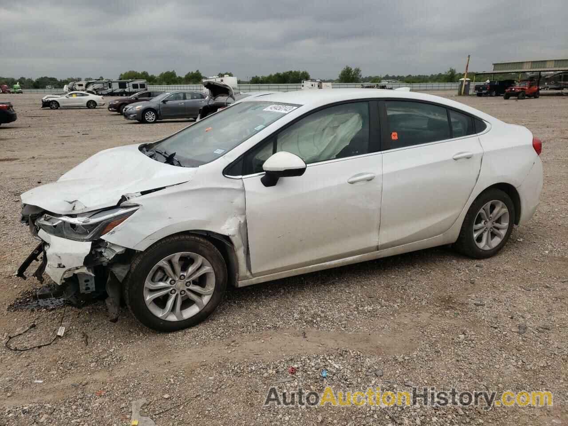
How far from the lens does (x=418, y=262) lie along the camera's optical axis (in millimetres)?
4699

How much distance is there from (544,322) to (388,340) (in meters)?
1.27

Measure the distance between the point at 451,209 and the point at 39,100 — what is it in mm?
47027

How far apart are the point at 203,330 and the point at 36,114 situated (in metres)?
27.4

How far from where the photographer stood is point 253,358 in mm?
3111

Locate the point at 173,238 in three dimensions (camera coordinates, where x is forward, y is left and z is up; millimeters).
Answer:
(3213, 768, -175)

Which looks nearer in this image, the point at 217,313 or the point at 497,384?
the point at 497,384

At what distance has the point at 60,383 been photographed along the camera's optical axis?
287cm

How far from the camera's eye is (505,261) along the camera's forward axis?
4699 millimetres

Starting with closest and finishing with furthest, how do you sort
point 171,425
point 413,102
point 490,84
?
point 171,425 < point 413,102 < point 490,84

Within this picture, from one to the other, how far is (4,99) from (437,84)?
182ft

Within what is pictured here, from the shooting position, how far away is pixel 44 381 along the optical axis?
9.46 ft

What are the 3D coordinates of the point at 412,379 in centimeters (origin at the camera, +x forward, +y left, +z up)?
(288, -80, -104)

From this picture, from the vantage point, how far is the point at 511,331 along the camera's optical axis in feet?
11.2

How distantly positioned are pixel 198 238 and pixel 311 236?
92 cm

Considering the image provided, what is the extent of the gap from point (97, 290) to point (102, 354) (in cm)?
44

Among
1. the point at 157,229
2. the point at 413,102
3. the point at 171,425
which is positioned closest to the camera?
the point at 171,425

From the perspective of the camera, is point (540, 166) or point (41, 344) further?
point (540, 166)

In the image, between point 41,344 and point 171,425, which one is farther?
point 41,344

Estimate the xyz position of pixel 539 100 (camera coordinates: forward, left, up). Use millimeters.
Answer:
(35281, -19564, 8569)

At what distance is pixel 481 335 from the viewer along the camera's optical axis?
3.37 metres

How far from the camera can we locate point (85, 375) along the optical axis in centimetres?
295

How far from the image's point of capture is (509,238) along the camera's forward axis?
5.20 meters
